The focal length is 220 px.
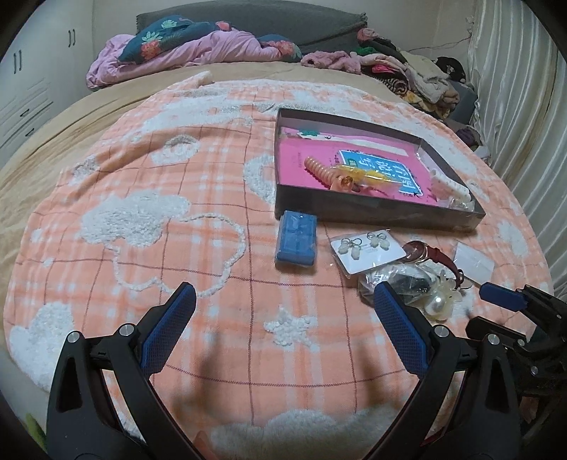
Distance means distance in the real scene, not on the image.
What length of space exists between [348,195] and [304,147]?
0.512 feet

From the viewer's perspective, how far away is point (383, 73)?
1.245m

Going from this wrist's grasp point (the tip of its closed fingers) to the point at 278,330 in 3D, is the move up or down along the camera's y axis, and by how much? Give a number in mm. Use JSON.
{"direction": "down", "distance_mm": 43}

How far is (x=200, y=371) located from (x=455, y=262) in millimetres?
291

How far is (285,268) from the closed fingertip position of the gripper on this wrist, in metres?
0.051

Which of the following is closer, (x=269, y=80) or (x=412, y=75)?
(x=269, y=80)

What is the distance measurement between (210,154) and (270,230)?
0.508 feet

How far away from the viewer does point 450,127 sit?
1.177m

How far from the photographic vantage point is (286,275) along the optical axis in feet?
0.582

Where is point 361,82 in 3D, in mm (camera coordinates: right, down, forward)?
(433, -791, 961)

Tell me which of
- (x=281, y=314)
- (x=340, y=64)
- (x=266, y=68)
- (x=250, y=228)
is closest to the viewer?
(x=281, y=314)

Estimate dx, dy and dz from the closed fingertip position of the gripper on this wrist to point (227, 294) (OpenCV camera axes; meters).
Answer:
(-0.043, 0.019, 0.029)

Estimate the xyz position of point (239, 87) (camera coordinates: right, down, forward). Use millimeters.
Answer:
(-133, -421, 559)

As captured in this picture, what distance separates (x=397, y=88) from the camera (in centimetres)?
125.6

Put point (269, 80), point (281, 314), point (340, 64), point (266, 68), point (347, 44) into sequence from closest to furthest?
point (281, 314) < point (269, 80) < point (266, 68) < point (340, 64) < point (347, 44)

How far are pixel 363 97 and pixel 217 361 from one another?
0.844m

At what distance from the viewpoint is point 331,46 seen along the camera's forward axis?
145.3 cm

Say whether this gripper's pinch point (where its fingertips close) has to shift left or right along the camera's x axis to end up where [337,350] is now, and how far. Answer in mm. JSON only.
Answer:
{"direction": "right", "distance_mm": 42}

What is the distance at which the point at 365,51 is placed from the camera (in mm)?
1274

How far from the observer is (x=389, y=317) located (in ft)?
0.290

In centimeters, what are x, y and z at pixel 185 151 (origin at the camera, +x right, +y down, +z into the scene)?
(-14.0, -10.6, 28.0)

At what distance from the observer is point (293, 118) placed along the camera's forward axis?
0.350 m

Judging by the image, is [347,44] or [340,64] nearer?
[340,64]

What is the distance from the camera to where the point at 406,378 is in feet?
0.413

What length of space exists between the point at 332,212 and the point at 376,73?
174.6cm

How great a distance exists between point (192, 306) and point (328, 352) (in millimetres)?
103
